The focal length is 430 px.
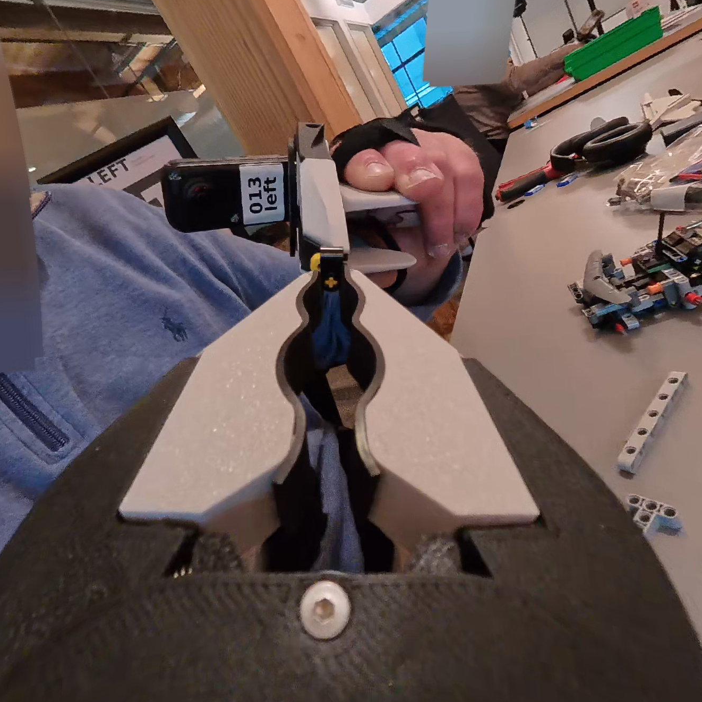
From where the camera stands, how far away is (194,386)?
0.279 feet

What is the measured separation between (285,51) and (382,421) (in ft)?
2.501

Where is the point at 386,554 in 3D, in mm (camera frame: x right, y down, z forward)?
(24, 146, 325)

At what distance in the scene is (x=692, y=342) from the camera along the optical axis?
0.319 m

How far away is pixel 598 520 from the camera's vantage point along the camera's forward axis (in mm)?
68

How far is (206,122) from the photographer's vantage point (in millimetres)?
3469

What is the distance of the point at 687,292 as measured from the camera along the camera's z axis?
1.098 feet

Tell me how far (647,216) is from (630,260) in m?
0.158

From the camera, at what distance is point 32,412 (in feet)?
0.799

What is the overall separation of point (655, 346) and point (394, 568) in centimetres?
25.0

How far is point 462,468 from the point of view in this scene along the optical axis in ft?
0.240

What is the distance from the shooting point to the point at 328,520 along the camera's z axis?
355mm

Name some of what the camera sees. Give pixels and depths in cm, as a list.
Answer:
- grey beam [654, 424]: 27.2 cm
- small grey connector [654, 514]: 23.1 cm
- grey table [592, 356]: 36.2 cm

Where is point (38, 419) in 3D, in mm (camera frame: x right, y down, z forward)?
(-183, 39, 243)

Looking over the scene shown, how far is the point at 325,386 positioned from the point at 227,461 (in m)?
0.425
